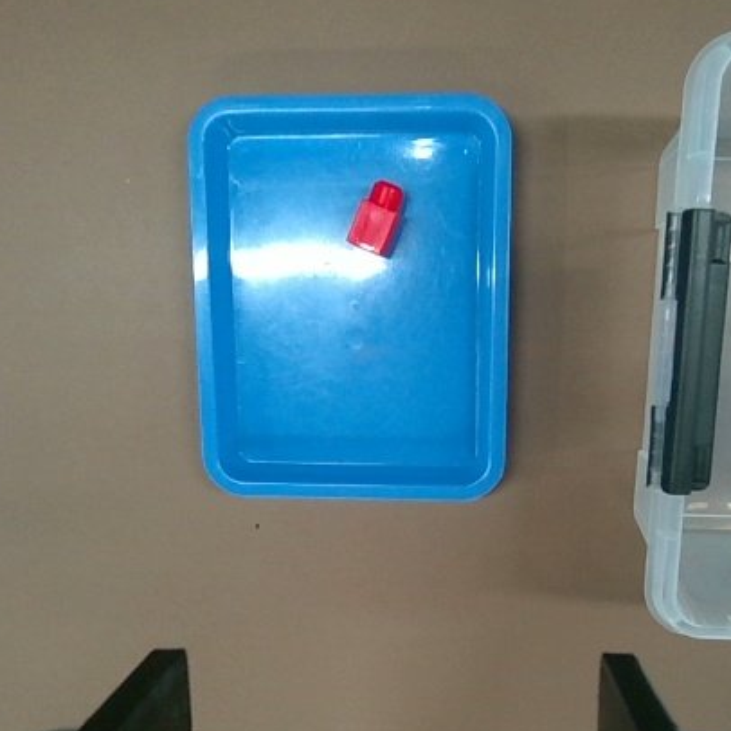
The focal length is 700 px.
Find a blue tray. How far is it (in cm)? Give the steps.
Location: (353, 368)
Endpoints: (350, 96), (350, 496)
Size in pixels = 496 - 96 = 400 px
Real size ≈ 32.9 cm
Depth = focal length × real size / size in pixels = 700 × 32.9 / 400 = 57.6 cm
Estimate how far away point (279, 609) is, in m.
0.661
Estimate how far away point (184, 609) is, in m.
0.665
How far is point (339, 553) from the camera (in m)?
0.649
